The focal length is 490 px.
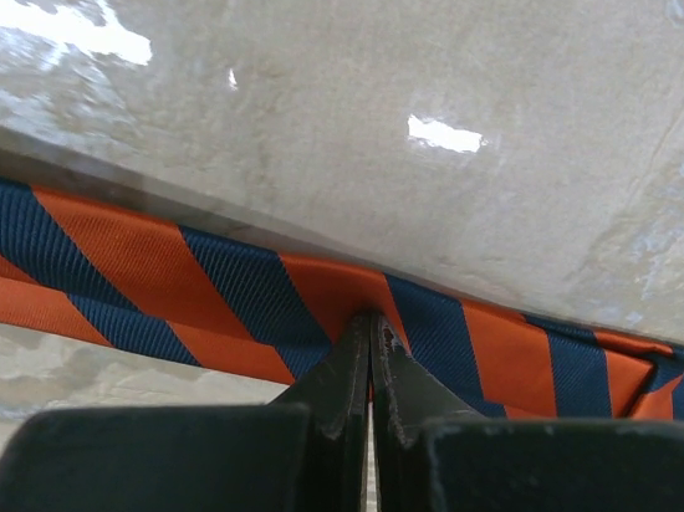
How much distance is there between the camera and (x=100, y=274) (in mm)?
132

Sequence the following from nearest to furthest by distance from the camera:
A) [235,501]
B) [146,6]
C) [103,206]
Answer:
1. [235,501]
2. [146,6]
3. [103,206]

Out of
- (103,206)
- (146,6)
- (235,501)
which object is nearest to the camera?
(235,501)

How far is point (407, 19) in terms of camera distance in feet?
0.332

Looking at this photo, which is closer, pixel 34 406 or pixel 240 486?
pixel 240 486

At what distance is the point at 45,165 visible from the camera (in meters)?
0.118

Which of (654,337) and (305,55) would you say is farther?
(654,337)

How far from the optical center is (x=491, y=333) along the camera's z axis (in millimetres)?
153

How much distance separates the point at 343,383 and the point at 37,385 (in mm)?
126

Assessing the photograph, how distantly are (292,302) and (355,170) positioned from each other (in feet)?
0.143

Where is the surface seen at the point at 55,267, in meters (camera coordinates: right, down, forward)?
(-0.074, 0.003, 0.131)

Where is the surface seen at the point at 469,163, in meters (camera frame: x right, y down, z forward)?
(0.032, -0.023, 0.122)

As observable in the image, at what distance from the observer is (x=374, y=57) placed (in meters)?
0.106

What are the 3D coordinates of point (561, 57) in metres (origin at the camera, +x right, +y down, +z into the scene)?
(0.049, -0.045, 0.107)

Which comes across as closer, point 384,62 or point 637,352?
point 384,62

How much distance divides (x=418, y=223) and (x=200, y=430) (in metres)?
0.105

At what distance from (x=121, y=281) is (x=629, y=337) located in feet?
0.534

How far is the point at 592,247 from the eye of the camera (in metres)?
0.140

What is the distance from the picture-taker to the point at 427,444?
1.29 inches

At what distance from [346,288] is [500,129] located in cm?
5.9

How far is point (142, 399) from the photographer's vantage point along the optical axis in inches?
6.71

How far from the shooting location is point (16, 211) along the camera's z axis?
0.394 ft
